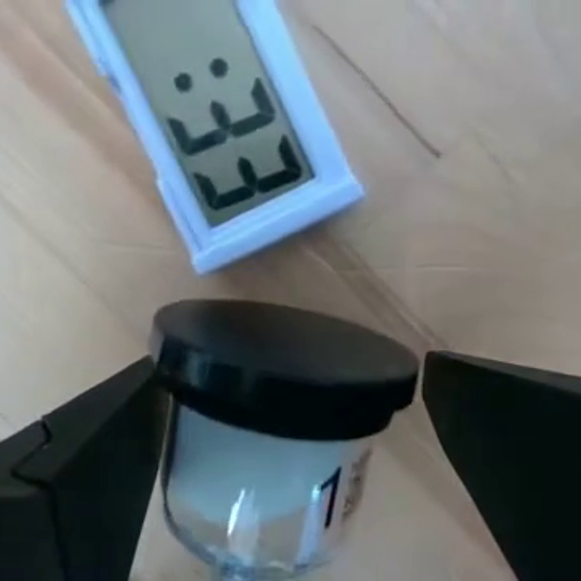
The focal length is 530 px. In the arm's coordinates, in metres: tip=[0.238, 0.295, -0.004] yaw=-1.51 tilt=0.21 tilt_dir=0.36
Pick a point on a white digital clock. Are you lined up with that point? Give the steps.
White digital clock: pixel (226, 120)
Where the gripper would land: (305, 377)
Error right in the image ≈ -0.016 m
Error up in the image ≈ 0.051 m
Image right, in the arm's axes = (cos(yaw), sin(yaw)) = (cos(-1.51), sin(-1.51)) = (0.061, -0.998)
Image up, in the arm's axes = (-sin(yaw), cos(yaw)) = (0.998, 0.061)
Move = error right × image right + error up × image up = -0.016 × (0.061, -0.998) + 0.051 × (0.998, 0.061) = (0.050, 0.019) m
Goal = tip + move = (0.238, 0.295) + (0.050, 0.019) = (0.288, 0.314) m
Distance to move = √(0.050² + 0.019²) = 0.053 m
Lined up (within 0.02 m)? 0.053 ≥ 0.02, so no
